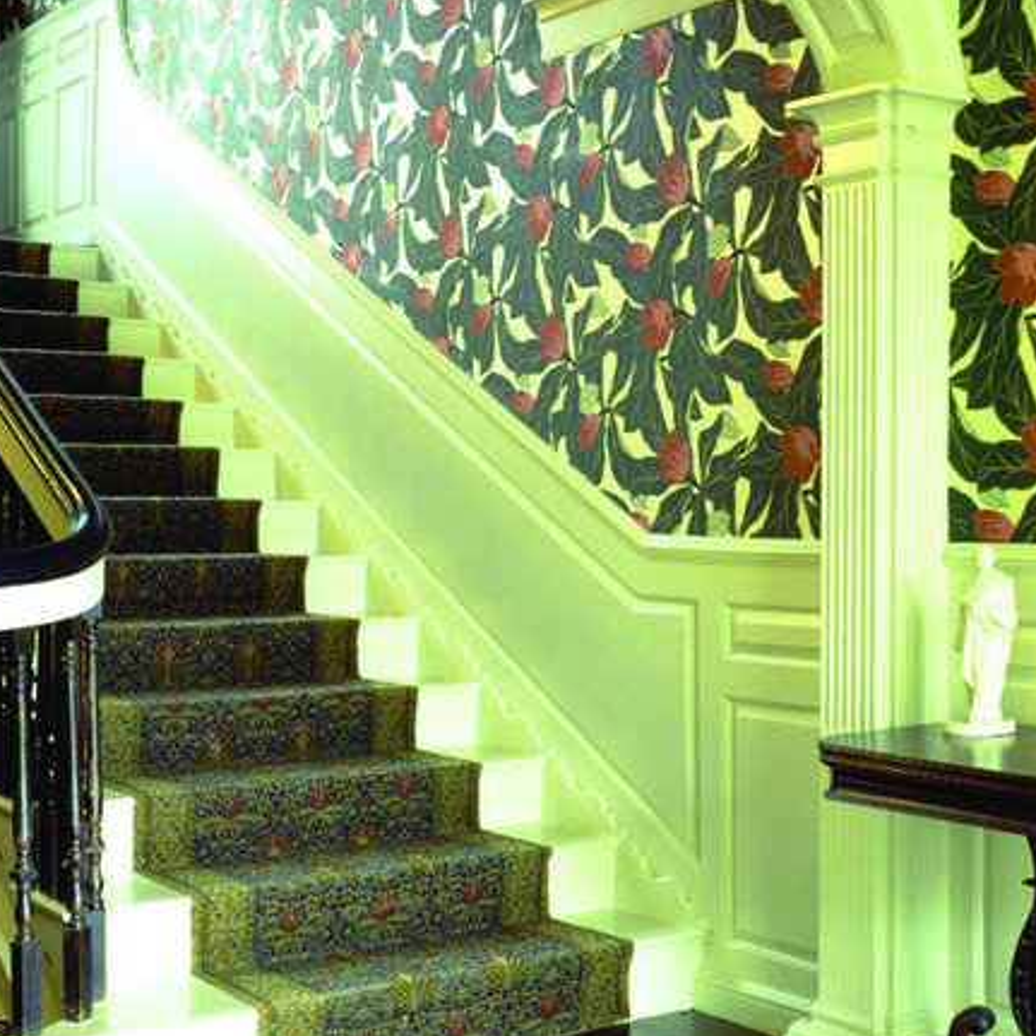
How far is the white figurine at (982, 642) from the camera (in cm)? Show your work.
Edge pixels: (993, 547), (973, 737)
True size ≈ 37.3 cm
Size in the image = √((993 - 973)² + (737 - 547)²) = 191 px
Focal length ≈ 1850 px
Distance from the camera = focal length × true size / size in the image = 1850 × 37.3 / 191 = 361.3 cm
